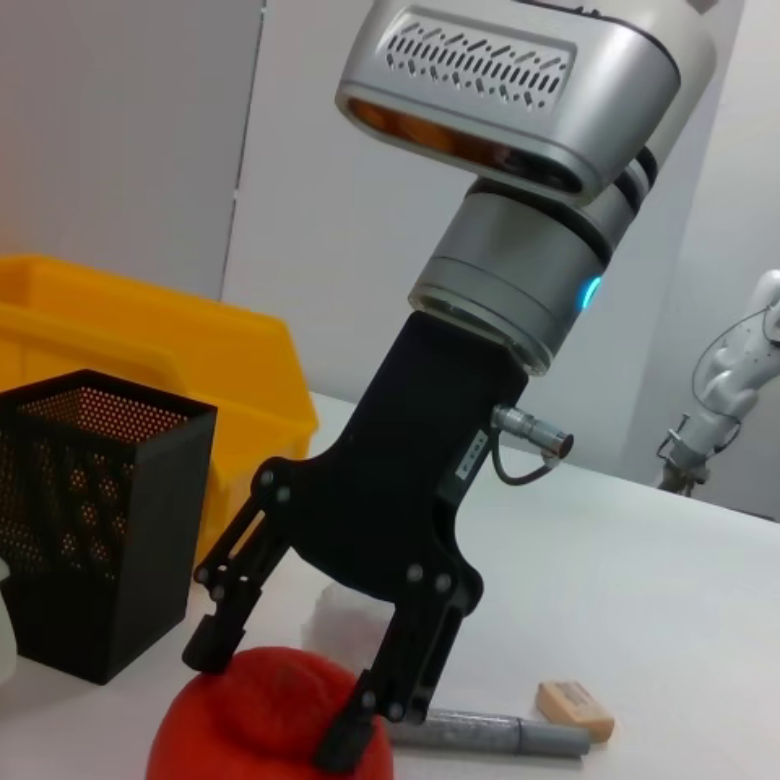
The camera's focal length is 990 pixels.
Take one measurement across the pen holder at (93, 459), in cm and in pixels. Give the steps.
Real size ≈ 13.6 cm
Edge pixels: (63, 670), (105, 375)
Size in pixels = √((105 - 63)² + (670 - 375)²) = 298 px
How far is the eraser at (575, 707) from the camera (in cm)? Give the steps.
Real size ≈ 3.6 cm
Edge pixels: (539, 691), (613, 724)
Size in pixels = √((613 - 539)² + (724 - 691)²) = 81 px
Distance from the camera = focal length × real size / size in pixels = 990 × 3.6 / 81 = 44.0 cm
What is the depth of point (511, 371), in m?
0.34
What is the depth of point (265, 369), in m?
0.63
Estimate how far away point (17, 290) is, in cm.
65.1
